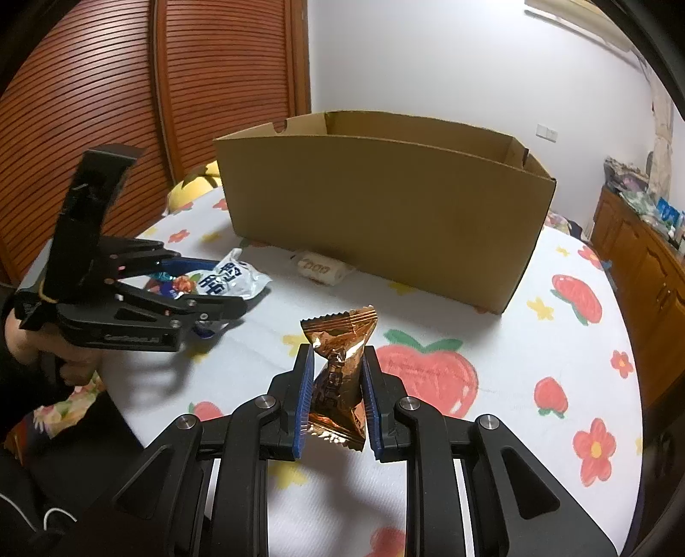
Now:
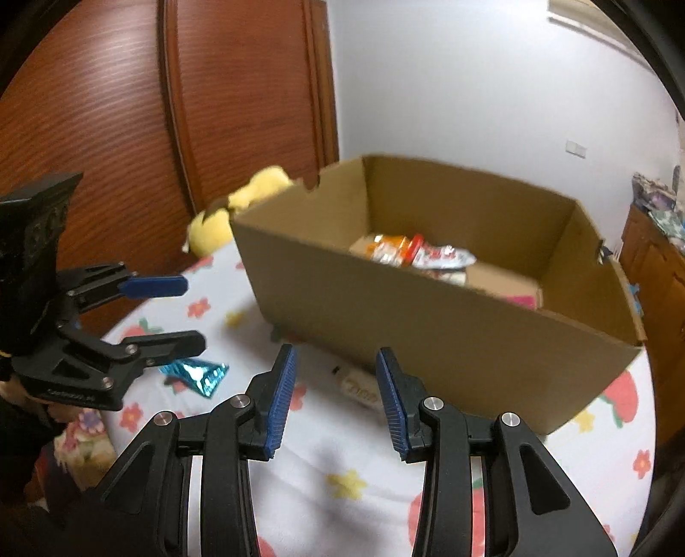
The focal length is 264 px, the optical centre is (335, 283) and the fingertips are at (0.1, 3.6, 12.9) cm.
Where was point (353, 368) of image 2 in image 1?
[309, 253]
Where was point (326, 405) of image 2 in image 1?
[284, 283]
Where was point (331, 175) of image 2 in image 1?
[296, 122]
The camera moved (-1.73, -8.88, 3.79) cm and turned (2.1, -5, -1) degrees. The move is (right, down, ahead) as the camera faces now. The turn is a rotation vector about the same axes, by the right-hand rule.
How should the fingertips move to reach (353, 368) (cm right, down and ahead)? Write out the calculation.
Same point in image 1: (309, 253)
Lens distortion: small
With the camera's turn undone = (309, 253) rotated by (-2.1, 5, 1) degrees = (333, 263)
Disparity in y = 263 - 368 = -105 px
Pixels from centre = 263 - 283 = -20 px
Depth = (focal length * move down - pixels from centre * move ahead) / disparity = (264 * (-8.88) - (-20) * 3.79) / (-105) = (-2344.32 - (-75.8)) / (-105) = -2268.52 / (-105) = 21.6 cm
Right of the camera ≈ 1.5 cm
Down from the camera ≈ 7.2 cm
Offset = (right, down, depth) - fingertips = (1.5, 7.2, 21.6) - (0.1, 3.6, 12.9) = (1.4, 3.6, 8.7) cm
Would closing now pinch that exact spot? no
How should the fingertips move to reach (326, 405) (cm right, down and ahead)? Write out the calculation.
Same point in image 1: (284, 283)
Lens distortion: too large to triangulate
Depth by eye ≈ 19.4 cm
Right of the camera ≈ -0.7 cm
Down from the camera ≈ 9.7 cm
Offset = (right, down, depth) - fingertips = (-0.7, 9.7, 19.4) - (0.1, 3.6, 12.9) = (-0.8, 6.1, 6.5) cm
Would closing now pinch that exact spot? no
